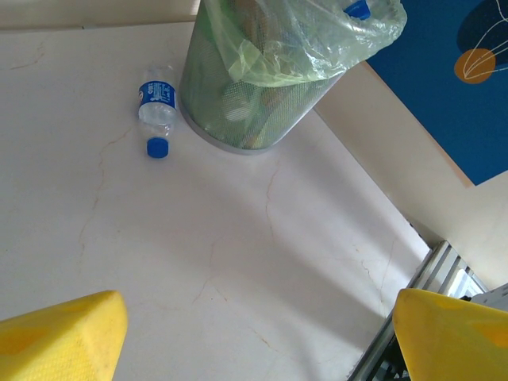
Question: If the bottle @ (157, 95) were used as a stand-in for the size of the blue cap @ (157, 146), would that overestimate or underestimate the size of the blue cap @ (157, 146)?
A) underestimate
B) overestimate
Answer: B) overestimate

Question: If the photo were flipped vertically, which side would the blue cap @ (157, 146) be on, left or right?
A) right
B) left
Answer: B) left

Question: Imagine arms parked at each side of the frame. Which arm, right or left, would need to stretch less to reach the bottle @ (157, 95)?
A) left
B) right
Answer: A) left

Question: If a pan meant to centre the blue cap @ (157, 146) went the wrong way, which edge of the view would the blue cap @ (157, 146) drift toward, left or right?
A) left
B) right
Answer: A) left

Question: Which of the bottle @ (157, 95) or the blue cap @ (157, 146) would leave less free room in a box after being packed?
A) the blue cap
B) the bottle
Answer: B) the bottle

